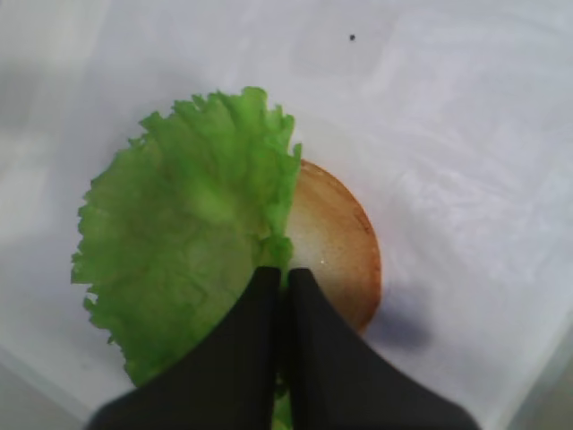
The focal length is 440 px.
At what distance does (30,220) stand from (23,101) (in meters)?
0.051

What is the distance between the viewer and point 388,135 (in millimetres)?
155

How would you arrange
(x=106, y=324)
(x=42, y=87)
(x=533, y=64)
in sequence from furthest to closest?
(x=42, y=87) → (x=106, y=324) → (x=533, y=64)

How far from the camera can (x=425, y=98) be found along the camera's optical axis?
5.98 inches

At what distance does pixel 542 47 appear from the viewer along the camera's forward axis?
0.469ft

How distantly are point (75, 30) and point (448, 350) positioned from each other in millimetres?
191

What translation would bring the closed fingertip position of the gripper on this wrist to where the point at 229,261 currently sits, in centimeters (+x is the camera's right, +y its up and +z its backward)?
(-2.0, 0.5, -2.8)

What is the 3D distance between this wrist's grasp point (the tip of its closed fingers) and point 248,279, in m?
0.029

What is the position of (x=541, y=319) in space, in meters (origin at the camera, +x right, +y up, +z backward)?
(0.083, -0.039, -0.146)

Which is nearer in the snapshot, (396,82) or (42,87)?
(396,82)

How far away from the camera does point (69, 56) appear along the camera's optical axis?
184 mm

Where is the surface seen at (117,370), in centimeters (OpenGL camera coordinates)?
(-7.3, -7.2, -18.7)

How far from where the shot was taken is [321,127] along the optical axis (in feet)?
0.528

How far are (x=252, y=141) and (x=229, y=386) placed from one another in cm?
9.6

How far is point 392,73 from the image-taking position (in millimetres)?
154

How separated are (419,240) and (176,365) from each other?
10.5 cm

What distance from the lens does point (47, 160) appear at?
0.626ft

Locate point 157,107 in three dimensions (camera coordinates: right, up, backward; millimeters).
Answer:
(-53, 38, -176)

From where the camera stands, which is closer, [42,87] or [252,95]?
[252,95]

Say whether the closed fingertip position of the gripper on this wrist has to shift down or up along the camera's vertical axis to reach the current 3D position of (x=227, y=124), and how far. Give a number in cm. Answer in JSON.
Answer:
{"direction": "up", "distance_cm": 5.1}

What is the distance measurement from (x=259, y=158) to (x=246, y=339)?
7.7 cm

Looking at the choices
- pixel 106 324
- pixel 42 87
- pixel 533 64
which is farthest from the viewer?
pixel 42 87

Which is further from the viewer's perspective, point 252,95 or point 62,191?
point 62,191

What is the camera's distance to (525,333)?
14.7 centimetres

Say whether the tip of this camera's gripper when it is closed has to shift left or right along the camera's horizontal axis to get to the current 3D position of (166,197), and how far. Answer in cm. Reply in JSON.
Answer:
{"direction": "left", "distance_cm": 4.4}

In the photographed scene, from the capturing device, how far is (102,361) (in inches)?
7.42

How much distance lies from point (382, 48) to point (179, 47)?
79 mm
